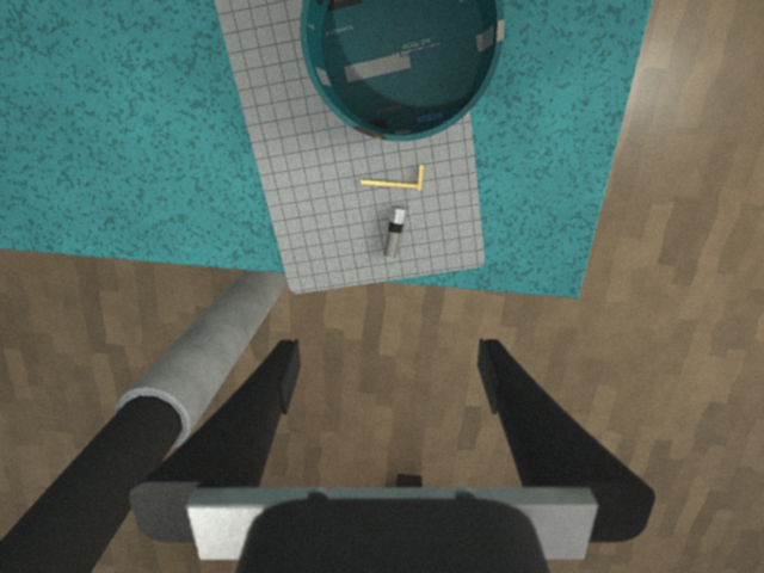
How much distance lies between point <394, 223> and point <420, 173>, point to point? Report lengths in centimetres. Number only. 5.4
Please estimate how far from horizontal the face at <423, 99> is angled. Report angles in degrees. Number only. 0
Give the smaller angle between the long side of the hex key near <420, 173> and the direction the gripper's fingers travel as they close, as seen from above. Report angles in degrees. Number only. 4
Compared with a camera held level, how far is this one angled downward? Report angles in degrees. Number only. 68
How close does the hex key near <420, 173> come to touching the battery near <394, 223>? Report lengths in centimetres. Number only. 1.7
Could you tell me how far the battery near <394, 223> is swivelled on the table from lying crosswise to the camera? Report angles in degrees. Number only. 79
